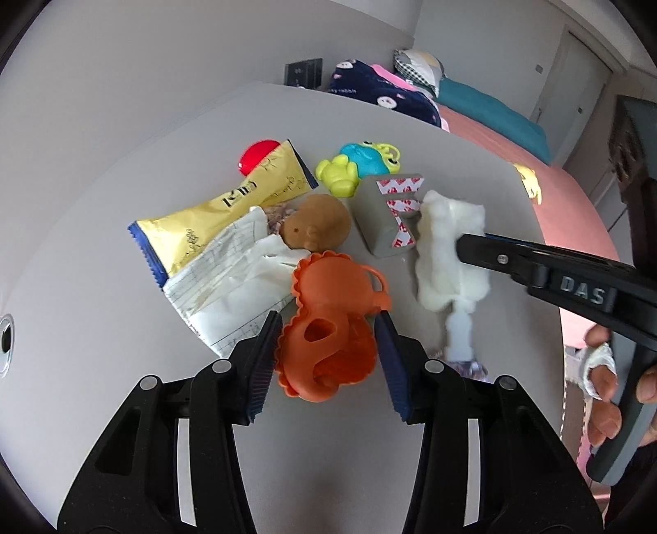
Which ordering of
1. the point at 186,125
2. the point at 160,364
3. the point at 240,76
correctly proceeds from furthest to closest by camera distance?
the point at 240,76
the point at 186,125
the point at 160,364

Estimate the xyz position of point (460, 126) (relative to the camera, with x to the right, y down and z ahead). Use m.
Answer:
(0.782, -0.813, 1.212)

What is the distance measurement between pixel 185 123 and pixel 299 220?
0.926ft

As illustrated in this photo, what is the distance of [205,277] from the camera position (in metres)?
0.114

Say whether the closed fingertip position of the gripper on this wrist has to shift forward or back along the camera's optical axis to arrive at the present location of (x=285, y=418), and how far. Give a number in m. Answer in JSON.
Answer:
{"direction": "back", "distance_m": 0.026}

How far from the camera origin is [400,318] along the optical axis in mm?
147

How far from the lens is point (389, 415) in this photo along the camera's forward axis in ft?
0.365

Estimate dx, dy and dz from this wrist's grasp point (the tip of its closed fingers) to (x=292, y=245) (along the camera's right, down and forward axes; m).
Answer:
(-0.021, -0.045, 0.012)

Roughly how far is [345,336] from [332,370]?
0.016 metres

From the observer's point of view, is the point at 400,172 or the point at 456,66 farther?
the point at 456,66

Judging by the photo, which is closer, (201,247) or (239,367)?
(239,367)

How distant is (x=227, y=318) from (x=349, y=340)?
5.7 centimetres

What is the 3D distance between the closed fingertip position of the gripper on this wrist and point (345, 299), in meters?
0.024

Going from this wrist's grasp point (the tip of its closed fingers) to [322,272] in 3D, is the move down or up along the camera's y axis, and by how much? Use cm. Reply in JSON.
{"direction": "up", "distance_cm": 3.0}

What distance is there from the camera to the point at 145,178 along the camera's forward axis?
0.196 m

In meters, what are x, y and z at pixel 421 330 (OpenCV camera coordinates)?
(0.055, 0.041, 0.144)

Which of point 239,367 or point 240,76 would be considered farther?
point 240,76

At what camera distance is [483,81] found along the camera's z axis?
183.0cm

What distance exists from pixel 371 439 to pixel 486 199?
270 millimetres

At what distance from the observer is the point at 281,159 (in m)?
0.174

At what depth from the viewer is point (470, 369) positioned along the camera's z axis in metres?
0.116

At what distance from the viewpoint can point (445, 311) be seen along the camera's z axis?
15.3cm

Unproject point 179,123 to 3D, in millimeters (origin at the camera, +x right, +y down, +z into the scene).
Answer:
(-206, -190, 263)

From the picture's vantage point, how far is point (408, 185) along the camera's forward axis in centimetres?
19.2

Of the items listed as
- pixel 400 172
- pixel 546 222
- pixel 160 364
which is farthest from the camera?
pixel 546 222

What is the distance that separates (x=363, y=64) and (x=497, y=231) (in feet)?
1.864

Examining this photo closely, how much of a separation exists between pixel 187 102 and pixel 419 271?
35.3cm
